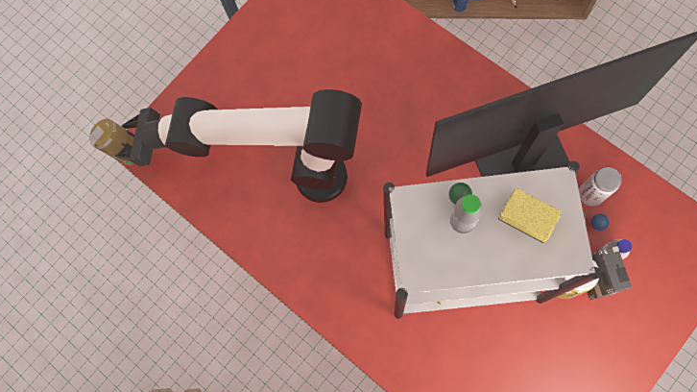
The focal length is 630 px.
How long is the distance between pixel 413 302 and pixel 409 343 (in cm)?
22.9

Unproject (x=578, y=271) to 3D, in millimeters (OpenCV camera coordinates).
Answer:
(408, 134, 1126)

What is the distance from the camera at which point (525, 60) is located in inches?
98.47

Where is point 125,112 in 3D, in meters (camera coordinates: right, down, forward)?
(-0.899, -0.334, 2.548)

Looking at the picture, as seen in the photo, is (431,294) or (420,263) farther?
(431,294)

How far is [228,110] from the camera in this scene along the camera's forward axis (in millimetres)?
1417

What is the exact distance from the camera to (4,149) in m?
2.54

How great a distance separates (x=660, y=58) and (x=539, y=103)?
0.25 metres

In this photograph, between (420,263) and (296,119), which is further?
(296,119)

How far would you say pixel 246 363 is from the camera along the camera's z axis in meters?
2.25

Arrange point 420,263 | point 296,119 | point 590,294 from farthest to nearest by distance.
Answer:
1. point 590,294
2. point 296,119
3. point 420,263

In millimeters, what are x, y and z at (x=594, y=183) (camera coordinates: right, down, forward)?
(570, -30, 1473)

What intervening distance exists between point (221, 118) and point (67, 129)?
1.43 meters

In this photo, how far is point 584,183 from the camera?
1561 millimetres

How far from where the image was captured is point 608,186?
1456 millimetres

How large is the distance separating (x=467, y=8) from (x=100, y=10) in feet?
5.01

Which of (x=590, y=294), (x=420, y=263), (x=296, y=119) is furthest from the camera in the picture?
(x=590, y=294)

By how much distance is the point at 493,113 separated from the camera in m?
1.22

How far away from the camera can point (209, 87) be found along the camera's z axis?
173.6cm

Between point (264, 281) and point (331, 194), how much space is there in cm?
27.5

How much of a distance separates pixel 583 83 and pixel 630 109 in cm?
134.7

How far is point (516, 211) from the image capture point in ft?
3.70
